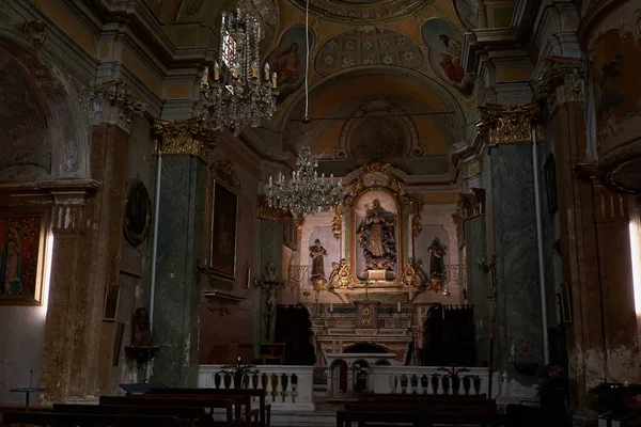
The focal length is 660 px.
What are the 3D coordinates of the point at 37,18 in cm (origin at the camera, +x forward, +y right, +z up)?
(881, -380, 262)

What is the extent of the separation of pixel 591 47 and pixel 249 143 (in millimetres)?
11252

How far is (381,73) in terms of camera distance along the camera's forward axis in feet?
61.3

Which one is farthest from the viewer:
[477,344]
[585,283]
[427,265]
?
[427,265]

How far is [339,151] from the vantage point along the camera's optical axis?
835 inches

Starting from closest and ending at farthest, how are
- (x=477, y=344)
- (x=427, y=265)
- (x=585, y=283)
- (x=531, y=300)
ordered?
1. (x=585, y=283)
2. (x=531, y=300)
3. (x=477, y=344)
4. (x=427, y=265)

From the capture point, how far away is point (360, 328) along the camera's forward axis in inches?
689

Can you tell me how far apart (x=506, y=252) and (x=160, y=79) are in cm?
694

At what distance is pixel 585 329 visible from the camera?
8.43 meters

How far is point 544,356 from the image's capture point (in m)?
10.4

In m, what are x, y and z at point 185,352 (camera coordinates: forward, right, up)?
(11.29, -2.33, -2.40)

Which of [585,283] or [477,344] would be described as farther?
[477,344]

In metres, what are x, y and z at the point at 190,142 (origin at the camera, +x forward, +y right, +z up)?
(11.95, -2.36, 1.29)

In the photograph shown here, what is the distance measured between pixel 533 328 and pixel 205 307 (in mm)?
6413

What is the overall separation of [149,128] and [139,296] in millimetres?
3029

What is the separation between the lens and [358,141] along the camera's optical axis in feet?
69.4

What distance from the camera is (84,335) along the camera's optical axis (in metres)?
9.51

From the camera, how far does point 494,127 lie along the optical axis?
11211 mm

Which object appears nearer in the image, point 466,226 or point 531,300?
point 531,300

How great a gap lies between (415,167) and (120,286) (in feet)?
40.6

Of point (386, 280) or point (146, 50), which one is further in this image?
point (386, 280)

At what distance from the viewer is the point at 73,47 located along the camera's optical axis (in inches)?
383

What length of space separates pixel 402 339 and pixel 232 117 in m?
9.80
